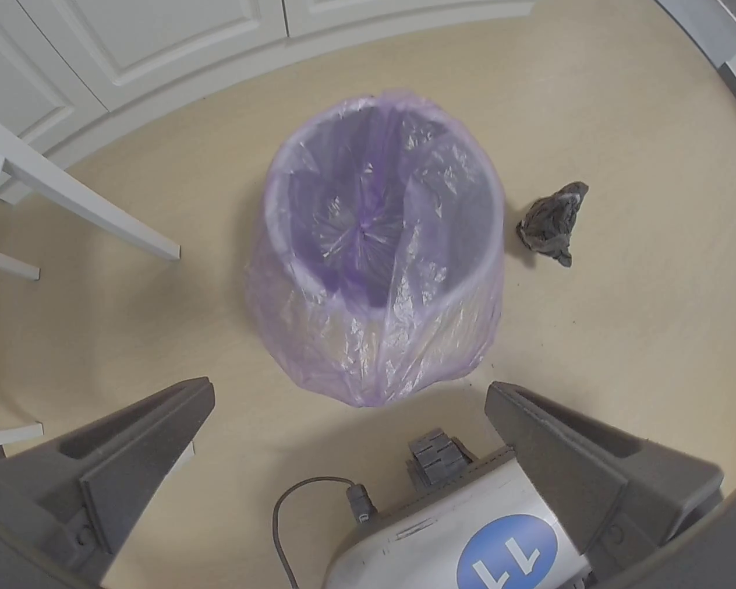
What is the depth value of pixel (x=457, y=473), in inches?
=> 12.2 inches
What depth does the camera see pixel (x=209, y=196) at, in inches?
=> 19.4 inches
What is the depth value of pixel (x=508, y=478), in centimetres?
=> 26.3 centimetres
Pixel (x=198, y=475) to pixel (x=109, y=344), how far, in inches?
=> 11.0 inches
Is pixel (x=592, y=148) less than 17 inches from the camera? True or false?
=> false
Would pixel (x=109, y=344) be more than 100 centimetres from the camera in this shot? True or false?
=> false
